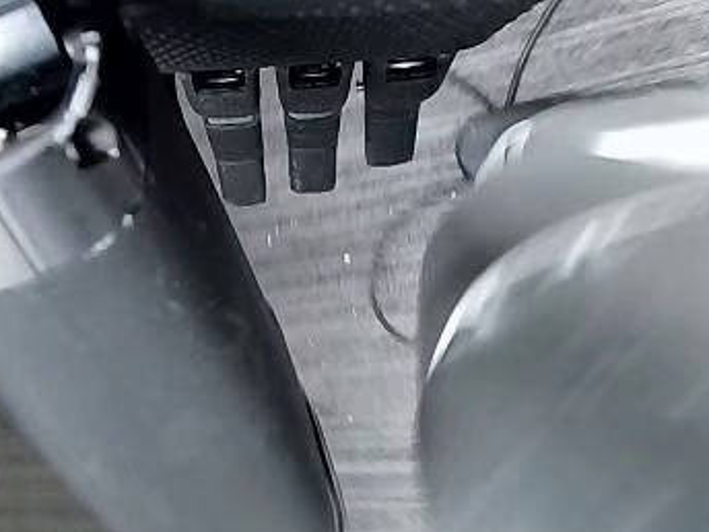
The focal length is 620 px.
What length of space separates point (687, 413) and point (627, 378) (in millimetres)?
13

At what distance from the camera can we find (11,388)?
0.064 m

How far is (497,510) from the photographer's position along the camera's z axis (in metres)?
0.127

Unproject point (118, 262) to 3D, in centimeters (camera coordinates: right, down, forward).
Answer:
(-2.4, 0.0, 6.0)

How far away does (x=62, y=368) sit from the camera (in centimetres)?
6.2

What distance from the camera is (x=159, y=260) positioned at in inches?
2.47

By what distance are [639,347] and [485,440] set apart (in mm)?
35

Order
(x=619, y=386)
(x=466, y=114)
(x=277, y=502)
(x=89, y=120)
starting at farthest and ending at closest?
1. (x=466, y=114)
2. (x=619, y=386)
3. (x=277, y=502)
4. (x=89, y=120)

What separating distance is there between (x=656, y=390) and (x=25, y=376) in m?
0.106

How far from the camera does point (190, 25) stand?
67 mm

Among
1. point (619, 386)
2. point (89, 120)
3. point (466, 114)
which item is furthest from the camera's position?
point (466, 114)

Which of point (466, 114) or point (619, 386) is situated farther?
point (466, 114)

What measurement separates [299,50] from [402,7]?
0.015m

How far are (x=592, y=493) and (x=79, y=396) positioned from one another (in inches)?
3.57

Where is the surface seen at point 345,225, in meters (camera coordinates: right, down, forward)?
(-0.013, -0.046, 0.714)

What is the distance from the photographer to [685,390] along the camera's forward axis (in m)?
0.118

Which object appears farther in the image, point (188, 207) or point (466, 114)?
point (466, 114)

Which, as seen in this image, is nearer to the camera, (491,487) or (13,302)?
(13,302)

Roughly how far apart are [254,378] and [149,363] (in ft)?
0.050

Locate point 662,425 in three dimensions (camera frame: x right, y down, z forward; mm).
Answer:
(52, 27, 115)

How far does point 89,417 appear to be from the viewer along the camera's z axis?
2.64 inches

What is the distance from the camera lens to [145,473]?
2.90 inches

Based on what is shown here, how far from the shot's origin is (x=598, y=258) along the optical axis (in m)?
0.154
